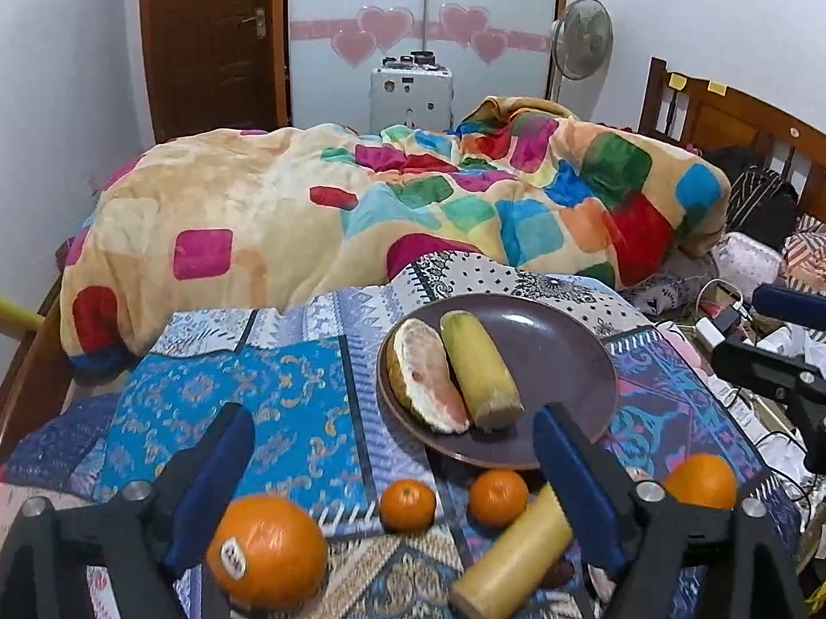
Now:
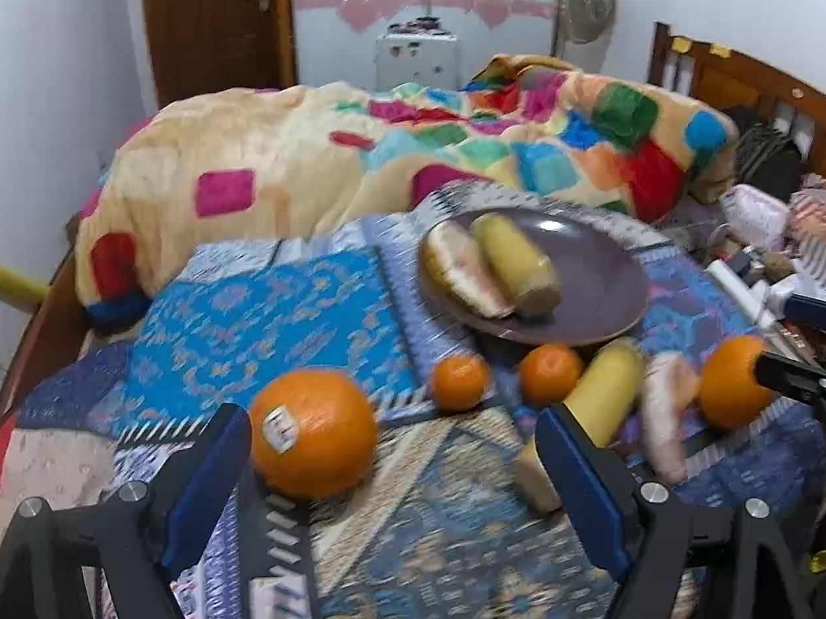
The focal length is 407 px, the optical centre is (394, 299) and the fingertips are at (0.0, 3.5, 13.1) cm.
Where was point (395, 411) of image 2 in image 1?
[347, 526]
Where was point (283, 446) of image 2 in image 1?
[237, 575]
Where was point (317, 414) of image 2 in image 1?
[266, 548]
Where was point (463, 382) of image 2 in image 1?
[411, 509]
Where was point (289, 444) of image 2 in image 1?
[241, 574]
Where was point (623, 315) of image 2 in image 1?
[587, 425]
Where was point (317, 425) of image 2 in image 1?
[266, 558]
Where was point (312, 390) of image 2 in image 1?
[264, 521]
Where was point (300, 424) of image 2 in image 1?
[251, 558]
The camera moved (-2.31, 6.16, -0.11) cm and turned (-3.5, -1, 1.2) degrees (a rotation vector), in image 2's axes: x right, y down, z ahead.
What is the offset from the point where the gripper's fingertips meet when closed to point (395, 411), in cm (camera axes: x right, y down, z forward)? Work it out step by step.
In image 1: (347, 526)
Lens distortion: too large to triangulate
Estimated depth ≈ 23.2 cm
Right of the camera ≈ 0.1 cm
Down from the camera ≈ 6.6 cm
From the fingertips = (right, down, depth) - fingertips = (0.1, 6.6, 23.2) - (0.0, 3.5, 13.1) = (0.1, 3.1, 10.1) cm
Is that point where the fingertips would close? no
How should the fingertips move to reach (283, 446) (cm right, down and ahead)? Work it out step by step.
In image 1: (237, 575)
Lens distortion: too large to triangulate
Estimated depth ≈ 16.3 cm
Right of the camera ≈ -4.8 cm
Down from the camera ≈ 6.4 cm
From the fingertips = (right, down, depth) - fingertips = (-4.8, 6.4, 16.3) - (0.0, 3.5, 13.1) = (-4.8, 2.9, 3.2) cm
Is that point where the fingertips would close? no
